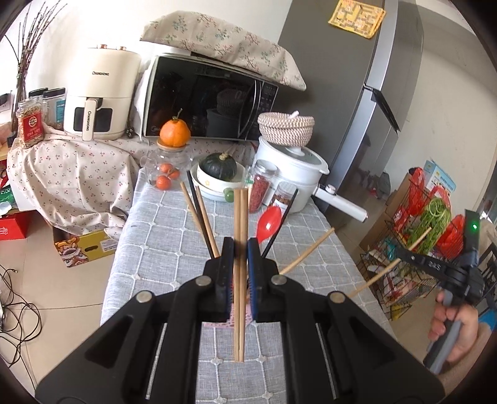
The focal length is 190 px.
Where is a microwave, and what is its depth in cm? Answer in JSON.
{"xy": [220, 98], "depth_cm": 55.5}
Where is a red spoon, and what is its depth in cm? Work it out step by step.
Location: (268, 223)
Endpoints: (260, 217), (276, 231)
Span in pixels = √((276 − 260)² + (231 − 217)²) = 21 px
Actual span ≈ 2.8 cm
Distance = focal length × actual span ÷ span in pixels = 190 × 2.8 ÷ 21 = 25.3 cm
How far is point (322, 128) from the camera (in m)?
0.699
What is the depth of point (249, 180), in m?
0.518
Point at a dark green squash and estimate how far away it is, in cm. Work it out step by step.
Location: (220, 166)
Endpoints: (205, 157), (236, 173)
Span in pixels = √((236 − 205)² + (173 − 157)²) = 35 px
Actual span ≈ 10.0 cm
Distance = focal length × actual span ÷ span in pixels = 190 × 10.0 ÷ 35 = 54.3 cm
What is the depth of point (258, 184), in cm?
49.7
